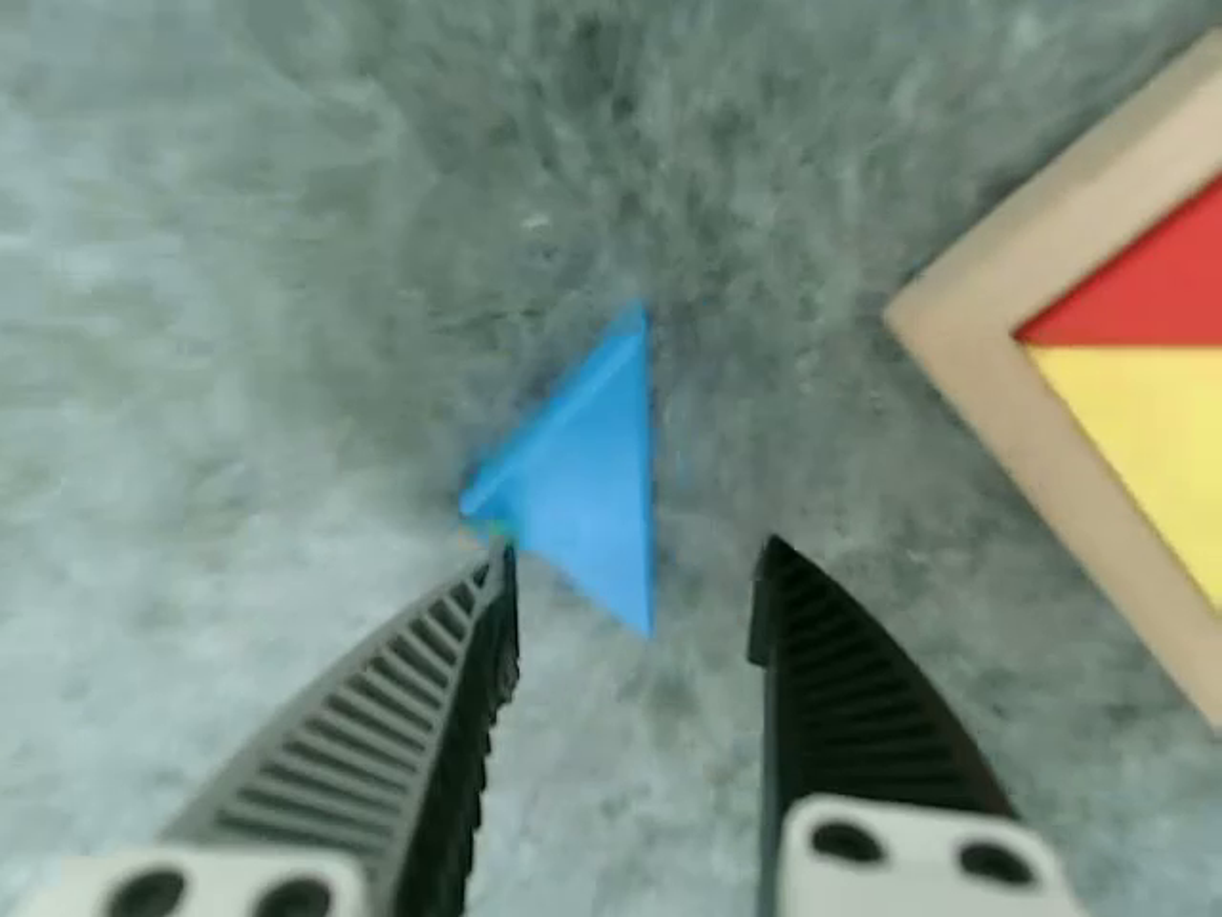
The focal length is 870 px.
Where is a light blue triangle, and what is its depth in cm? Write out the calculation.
Position in the image: (571, 469)
Endpoints: (476, 469), (652, 469)
Size in the image = 652 - 476 = 176 px
Real size ≈ 2.3 cm
Distance from the camera = focal length · real size / size in the image = 870 · 2.3 / 176 = 11.4 cm
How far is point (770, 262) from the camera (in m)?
0.102
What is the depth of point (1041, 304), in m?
0.098
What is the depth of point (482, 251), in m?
0.099
